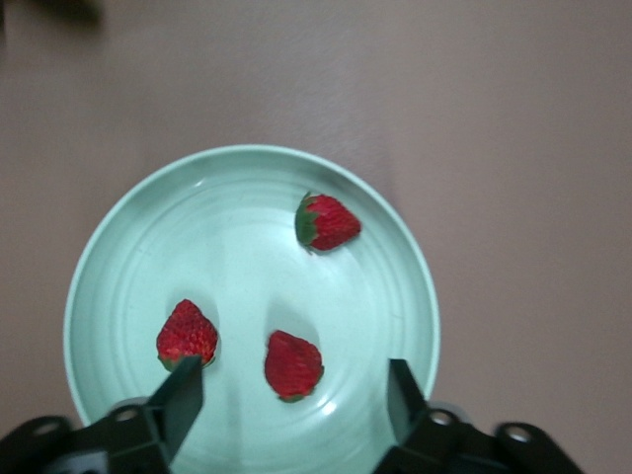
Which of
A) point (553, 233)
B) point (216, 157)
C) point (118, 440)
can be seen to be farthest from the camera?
point (553, 233)

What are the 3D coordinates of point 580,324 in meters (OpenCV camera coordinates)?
(0.156, 0.050, 0.227)

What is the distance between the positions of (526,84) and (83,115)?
0.278 meters

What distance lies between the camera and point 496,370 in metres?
0.225

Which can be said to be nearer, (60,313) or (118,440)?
(118,440)

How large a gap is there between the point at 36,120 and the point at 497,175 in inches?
11.38

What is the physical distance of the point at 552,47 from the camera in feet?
0.779

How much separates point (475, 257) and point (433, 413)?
0.138m

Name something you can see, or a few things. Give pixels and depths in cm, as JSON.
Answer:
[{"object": "plate", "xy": [226, 247], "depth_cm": 22.4}]

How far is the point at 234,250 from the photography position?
8.83 inches

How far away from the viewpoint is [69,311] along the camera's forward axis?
204 mm

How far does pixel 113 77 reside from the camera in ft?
0.786

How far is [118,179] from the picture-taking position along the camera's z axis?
0.772 ft

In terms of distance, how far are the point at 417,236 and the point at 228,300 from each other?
11.8 centimetres

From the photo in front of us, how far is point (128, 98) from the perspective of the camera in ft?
0.783

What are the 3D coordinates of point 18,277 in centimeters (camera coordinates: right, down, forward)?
(-18.4, 2.2, 23.2)

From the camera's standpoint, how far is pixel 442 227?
0.231 metres
